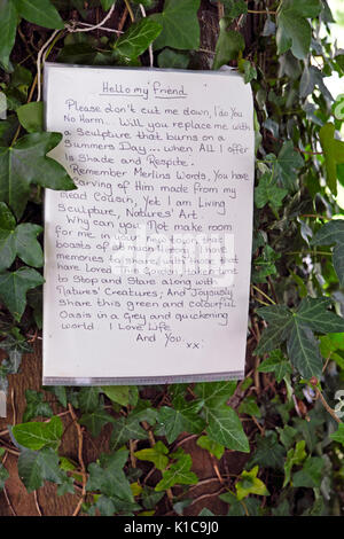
[request] How long would a straight line from the white paper note near (147, 226) to the green leaf near (304, 351) be?
[reply] Roughly 14.2 centimetres.
[request] How far off is the ivy leaf near (110, 477) from whoever took this picture?
[reply] Roughly 56.5 centimetres.
[request] Work out how far the ivy leaf near (110, 477) is from point (14, 93).
[reply] Roughly 28.0 centimetres.
[request] What is the distance between the camera and the green leaf near (304, 351)?
[reply] Roughly 55.0 centimetres.
[request] Need depth of point (14, 93) from the camera.
[reply] Roughly 52.8 centimetres.
